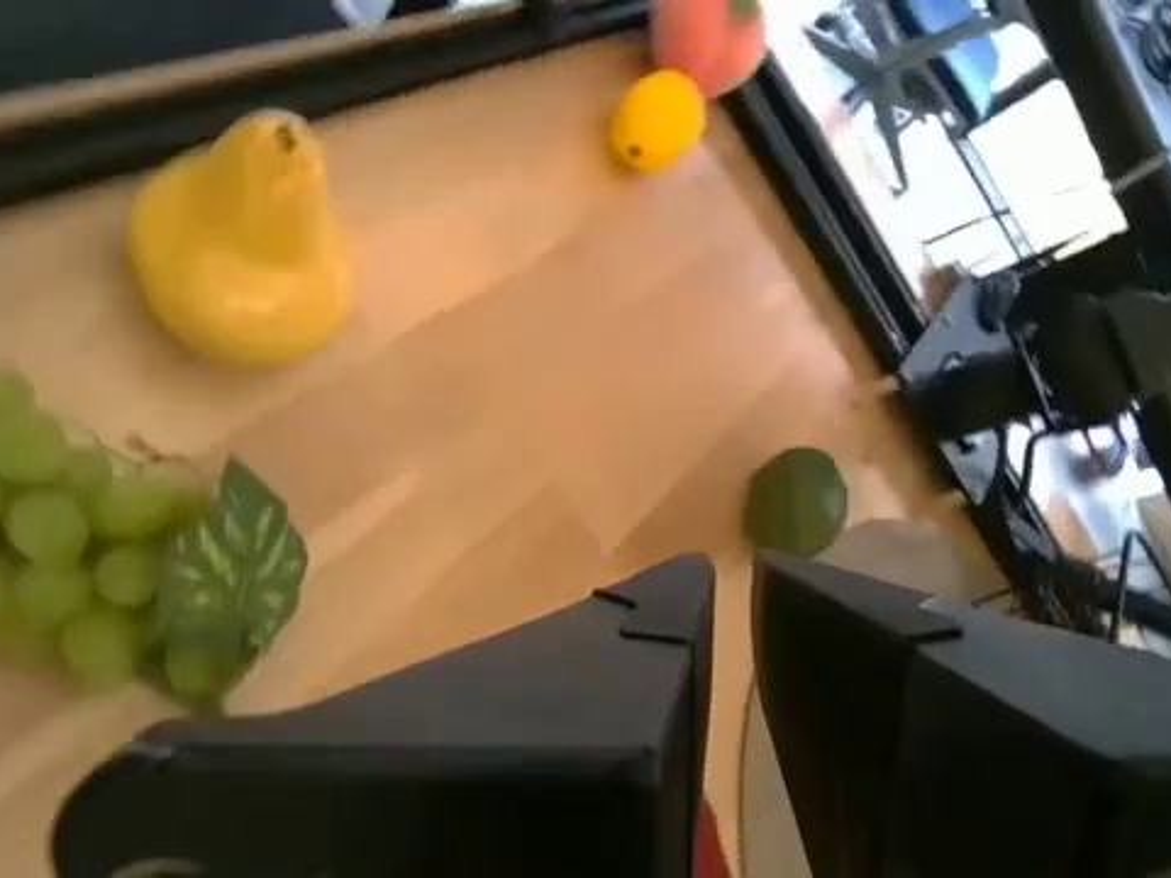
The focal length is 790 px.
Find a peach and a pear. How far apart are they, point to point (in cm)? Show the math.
Peach: pixel (708, 37), depth ≈ 46.6 cm
Pear: pixel (237, 232), depth ≈ 25.5 cm
Difference across the image ≈ 24.2 cm
Depth difference = 46.6 - 25.5 = 21.1 cm
Distance = sqrt(difference across the image^2 + depth difference^2) = sqrt(24.2^2 + 21.1^2) = 32.1 cm
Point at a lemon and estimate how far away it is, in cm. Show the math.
Location: (657, 120)
Edge pixels: (615, 157), (696, 87)
Apparent size = sqrt((696 - 615)^2 + (157 - 87)^2) = 107 px
Actual size ≈ 6.2 cm
Distance from the camera = focal length * actual size / apparent size = 790 * 6.2 / 107 = 45.8 cm
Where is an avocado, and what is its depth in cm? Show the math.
Location: (794, 498)
Edge pixels: (745, 501), (847, 501)
Apparent size = 847 - 745 = 102 px
Actual size ≈ 6.0 cm
Distance from the camera = focal length * actual size / apparent size = 790 * 6.0 / 102 = 46.5 cm
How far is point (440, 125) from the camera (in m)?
0.399
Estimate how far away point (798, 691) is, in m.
0.076
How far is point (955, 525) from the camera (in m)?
0.673
